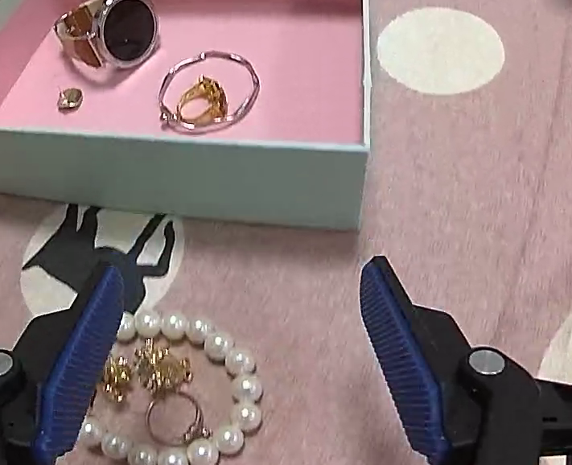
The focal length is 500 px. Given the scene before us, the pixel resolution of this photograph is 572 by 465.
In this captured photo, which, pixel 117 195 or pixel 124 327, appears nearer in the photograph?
pixel 124 327

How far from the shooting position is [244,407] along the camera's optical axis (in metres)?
0.151

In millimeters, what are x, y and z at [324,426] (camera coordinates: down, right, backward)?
(63, 13, -150)

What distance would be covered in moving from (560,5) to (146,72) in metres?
0.249

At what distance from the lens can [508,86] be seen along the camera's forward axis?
218 mm

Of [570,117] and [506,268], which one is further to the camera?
[570,117]

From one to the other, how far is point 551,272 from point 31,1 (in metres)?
0.301

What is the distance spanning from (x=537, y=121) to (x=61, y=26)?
259 mm

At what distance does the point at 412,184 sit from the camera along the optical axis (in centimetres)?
19.6

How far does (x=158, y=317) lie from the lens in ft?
0.547

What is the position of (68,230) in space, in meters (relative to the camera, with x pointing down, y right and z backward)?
(0.002, -0.091, -0.195)

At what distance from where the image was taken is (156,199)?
186 millimetres

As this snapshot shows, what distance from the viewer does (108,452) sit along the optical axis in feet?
0.471

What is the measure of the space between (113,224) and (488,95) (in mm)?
181

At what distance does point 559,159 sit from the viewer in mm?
193

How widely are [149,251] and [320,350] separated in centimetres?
7.7

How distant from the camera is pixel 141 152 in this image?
0.160m

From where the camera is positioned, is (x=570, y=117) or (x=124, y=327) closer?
(x=124, y=327)

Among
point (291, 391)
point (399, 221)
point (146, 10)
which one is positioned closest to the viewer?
point (291, 391)

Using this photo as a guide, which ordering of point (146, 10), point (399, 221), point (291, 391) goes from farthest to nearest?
point (146, 10)
point (399, 221)
point (291, 391)

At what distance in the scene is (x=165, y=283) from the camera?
0.594 feet

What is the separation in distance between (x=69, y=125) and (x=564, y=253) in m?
0.232

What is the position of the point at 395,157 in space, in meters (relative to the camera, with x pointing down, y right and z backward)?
(-0.031, 0.046, -0.203)
